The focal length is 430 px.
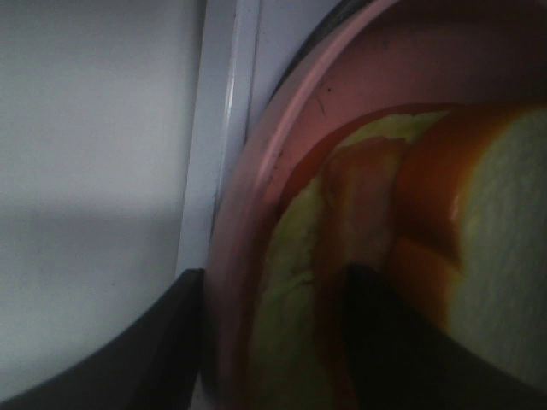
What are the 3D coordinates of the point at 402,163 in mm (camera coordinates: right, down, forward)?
(38, -7, 124)

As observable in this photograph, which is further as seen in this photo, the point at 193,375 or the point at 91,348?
the point at 91,348

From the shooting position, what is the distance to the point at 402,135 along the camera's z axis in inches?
4.99

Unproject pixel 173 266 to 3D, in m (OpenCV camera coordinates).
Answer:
(-0.042, 0.032, 0.179)

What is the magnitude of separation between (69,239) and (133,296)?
1.34 inches

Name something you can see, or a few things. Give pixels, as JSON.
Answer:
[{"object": "pink plate", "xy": [247, 214]}]

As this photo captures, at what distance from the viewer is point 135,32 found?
0.541 feet

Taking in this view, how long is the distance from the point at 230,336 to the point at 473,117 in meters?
0.090

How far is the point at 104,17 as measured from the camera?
0.523 ft

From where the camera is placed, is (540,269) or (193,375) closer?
(193,375)

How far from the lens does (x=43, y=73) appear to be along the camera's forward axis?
0.493ft

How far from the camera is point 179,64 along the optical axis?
174mm

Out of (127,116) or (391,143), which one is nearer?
(391,143)

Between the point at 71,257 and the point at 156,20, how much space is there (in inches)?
3.80

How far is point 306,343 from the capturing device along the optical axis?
11.3cm

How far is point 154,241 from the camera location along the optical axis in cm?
17.4

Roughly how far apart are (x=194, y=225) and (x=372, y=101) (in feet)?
0.238

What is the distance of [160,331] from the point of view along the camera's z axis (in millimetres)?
83
